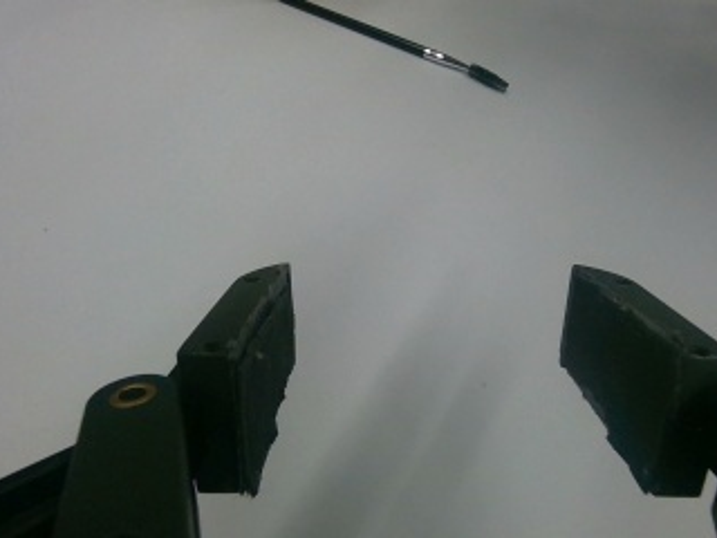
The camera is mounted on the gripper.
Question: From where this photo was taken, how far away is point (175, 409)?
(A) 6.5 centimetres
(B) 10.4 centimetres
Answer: (A) 6.5 centimetres

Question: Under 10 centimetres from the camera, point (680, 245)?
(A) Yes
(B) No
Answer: (B) No

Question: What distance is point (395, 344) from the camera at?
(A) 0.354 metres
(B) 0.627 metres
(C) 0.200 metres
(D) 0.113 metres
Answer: (C) 0.200 metres

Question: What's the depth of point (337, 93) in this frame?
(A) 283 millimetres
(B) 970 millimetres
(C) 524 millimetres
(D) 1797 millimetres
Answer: (A) 283 millimetres

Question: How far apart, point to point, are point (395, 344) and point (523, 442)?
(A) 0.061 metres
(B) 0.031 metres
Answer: (A) 0.061 metres

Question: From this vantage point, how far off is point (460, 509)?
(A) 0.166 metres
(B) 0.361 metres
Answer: (A) 0.166 metres

